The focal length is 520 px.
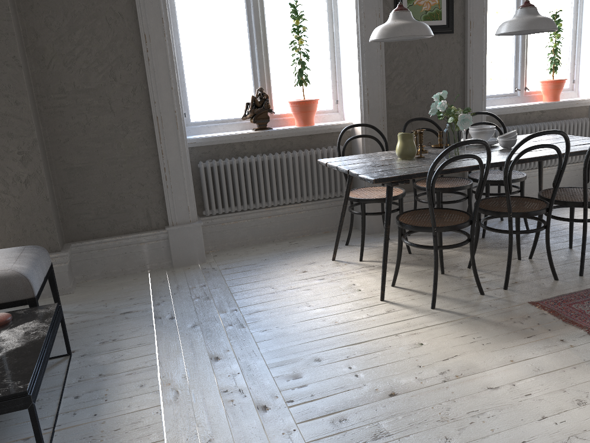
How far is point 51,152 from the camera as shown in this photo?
354cm

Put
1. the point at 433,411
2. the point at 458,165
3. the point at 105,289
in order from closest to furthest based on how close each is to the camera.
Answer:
the point at 433,411 < the point at 458,165 < the point at 105,289

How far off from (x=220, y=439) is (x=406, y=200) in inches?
112

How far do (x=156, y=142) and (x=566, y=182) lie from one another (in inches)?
154

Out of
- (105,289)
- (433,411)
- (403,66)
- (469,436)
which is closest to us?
(469,436)

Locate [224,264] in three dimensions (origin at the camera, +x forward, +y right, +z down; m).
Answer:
(3.87, -0.51, 0.32)

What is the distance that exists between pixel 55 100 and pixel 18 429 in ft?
7.03

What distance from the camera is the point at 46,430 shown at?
211 centimetres

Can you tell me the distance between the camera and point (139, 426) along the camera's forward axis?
2.09m

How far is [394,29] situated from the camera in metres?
2.92

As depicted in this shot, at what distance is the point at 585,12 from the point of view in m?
4.86

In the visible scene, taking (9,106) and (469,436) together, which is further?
(9,106)

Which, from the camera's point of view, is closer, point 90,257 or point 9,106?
point 9,106

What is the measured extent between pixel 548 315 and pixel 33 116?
3196 mm

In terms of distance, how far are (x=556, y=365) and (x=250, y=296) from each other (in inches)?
69.1

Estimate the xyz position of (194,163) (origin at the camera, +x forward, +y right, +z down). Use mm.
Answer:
(4034, -762, -442)

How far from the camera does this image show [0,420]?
87.3 inches

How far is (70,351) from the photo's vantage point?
8.86 ft

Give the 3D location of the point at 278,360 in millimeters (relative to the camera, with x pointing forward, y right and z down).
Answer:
(2475, -76, 652)

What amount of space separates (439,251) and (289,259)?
3.68ft

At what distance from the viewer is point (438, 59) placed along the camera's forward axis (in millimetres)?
4183

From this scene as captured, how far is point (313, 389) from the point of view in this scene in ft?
7.25

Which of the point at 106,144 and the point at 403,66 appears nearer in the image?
the point at 106,144
